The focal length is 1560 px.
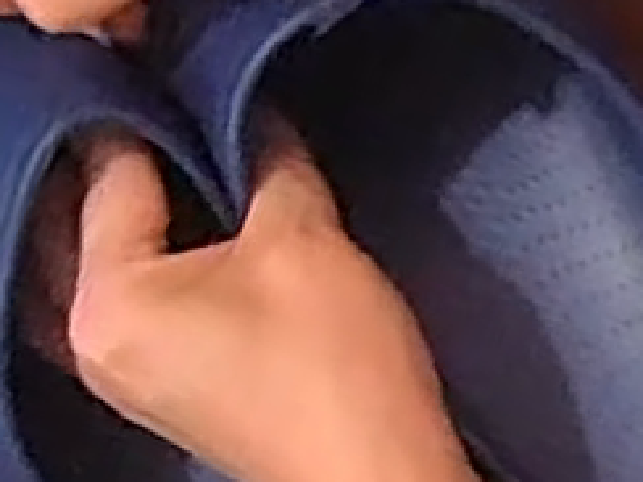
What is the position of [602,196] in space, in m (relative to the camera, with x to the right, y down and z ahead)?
(0.078, -0.013, 0.429)

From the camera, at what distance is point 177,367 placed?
1.208 feet

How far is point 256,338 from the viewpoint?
0.368 m

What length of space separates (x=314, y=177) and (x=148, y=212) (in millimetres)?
41

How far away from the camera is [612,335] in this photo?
1.394ft

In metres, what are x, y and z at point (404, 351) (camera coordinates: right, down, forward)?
(0.020, 0.027, 0.375)

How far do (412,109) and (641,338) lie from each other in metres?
0.093

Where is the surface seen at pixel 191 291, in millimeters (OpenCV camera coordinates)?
(-30, 12, 374)

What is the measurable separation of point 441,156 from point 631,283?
0.066m

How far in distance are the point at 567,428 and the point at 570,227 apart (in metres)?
0.056

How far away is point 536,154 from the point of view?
43.8 centimetres

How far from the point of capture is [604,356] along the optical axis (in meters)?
0.425

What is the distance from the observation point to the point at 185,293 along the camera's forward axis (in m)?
0.373

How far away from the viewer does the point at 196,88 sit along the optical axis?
0.383m

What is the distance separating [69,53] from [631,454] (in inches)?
7.02

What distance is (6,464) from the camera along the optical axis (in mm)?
394

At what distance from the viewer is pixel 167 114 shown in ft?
1.255
